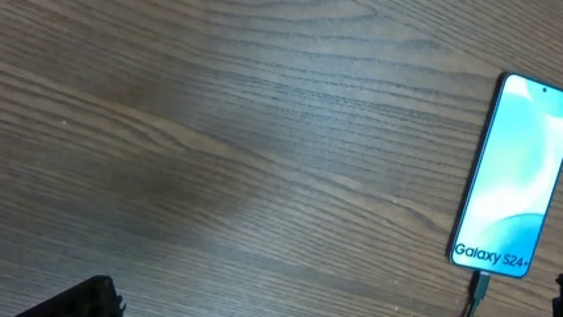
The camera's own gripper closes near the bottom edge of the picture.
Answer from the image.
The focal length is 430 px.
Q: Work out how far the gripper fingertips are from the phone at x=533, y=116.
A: Approx. 29.8 centimetres
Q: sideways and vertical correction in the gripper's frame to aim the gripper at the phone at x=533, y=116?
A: 16.4 centimetres right, 5.1 centimetres down
